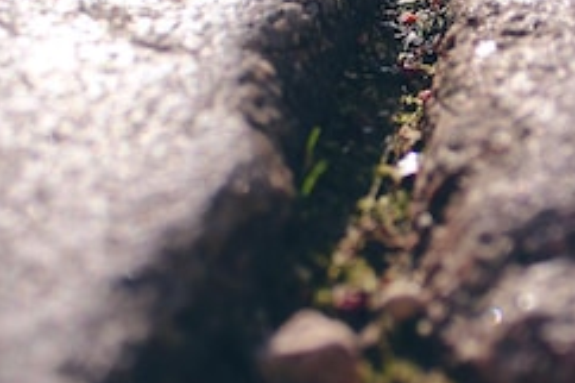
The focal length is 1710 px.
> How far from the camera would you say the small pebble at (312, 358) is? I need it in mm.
Estimated at 218 millimeters.
